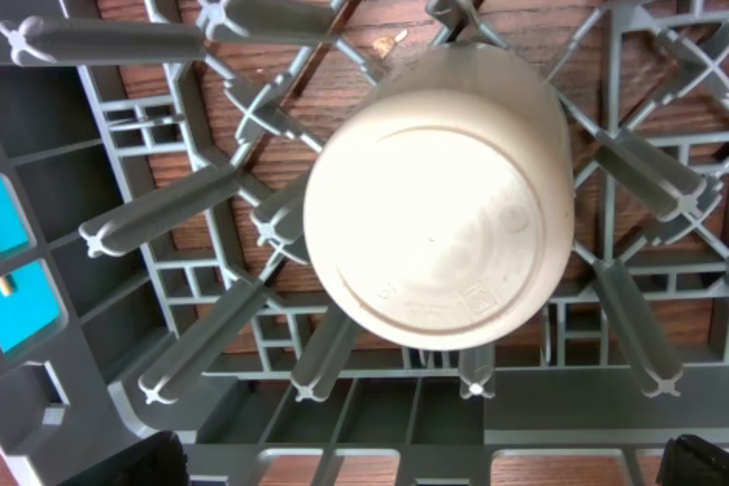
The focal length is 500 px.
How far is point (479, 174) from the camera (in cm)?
9.6
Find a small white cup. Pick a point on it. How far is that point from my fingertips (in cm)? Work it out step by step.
Where the fingertips would meet: pixel (423, 461), depth ≈ 9.5 cm
Small white cup: pixel (437, 195), depth ≈ 9.8 cm
Ahead = object depth - fingertip depth = 9.8 - 9.5 = 0.3 cm
Right of the fingertips ≈ 0.3 cm
Down from the fingertips ≈ -5.1 cm
Distance = √(ahead² + right² + down²) = √(0.3² + 0.3² + (-5.1)²) = 5.1 cm
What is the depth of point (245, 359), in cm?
25.4
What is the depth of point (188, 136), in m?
0.20
